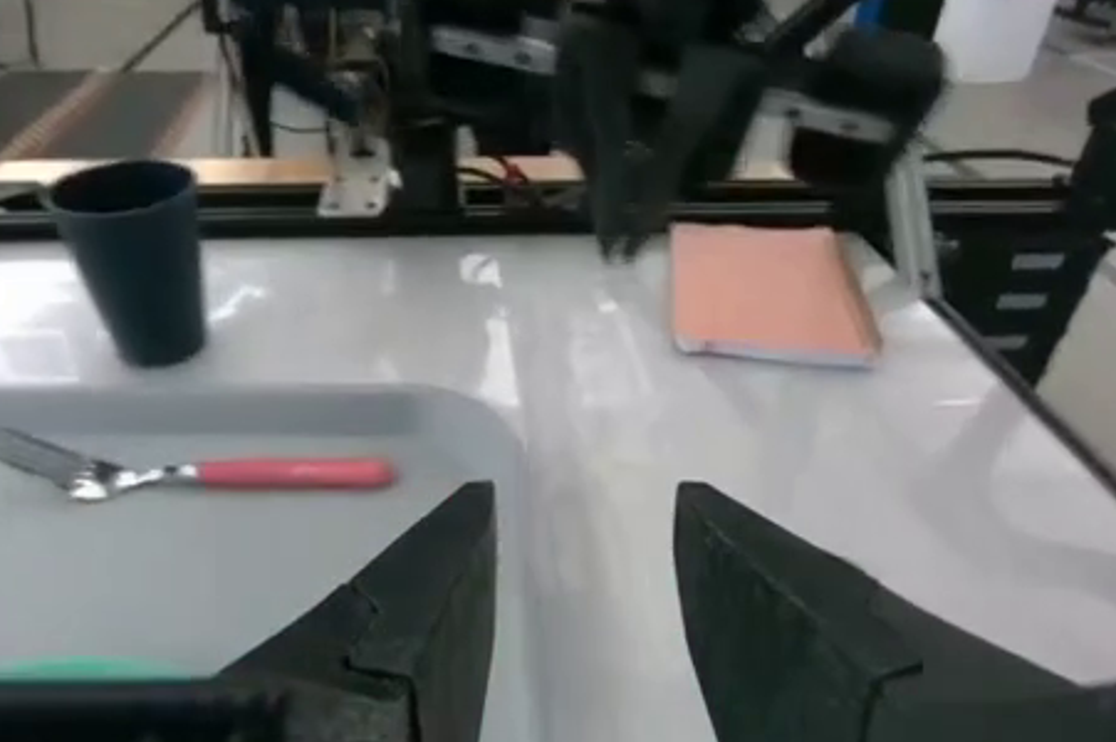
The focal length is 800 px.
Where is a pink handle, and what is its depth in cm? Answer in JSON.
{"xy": [246, 471], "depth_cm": 41.1}
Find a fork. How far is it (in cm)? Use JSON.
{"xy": [92, 478], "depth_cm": 40.6}
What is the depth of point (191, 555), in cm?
37.6
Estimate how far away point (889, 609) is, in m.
0.069
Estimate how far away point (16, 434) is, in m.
0.422
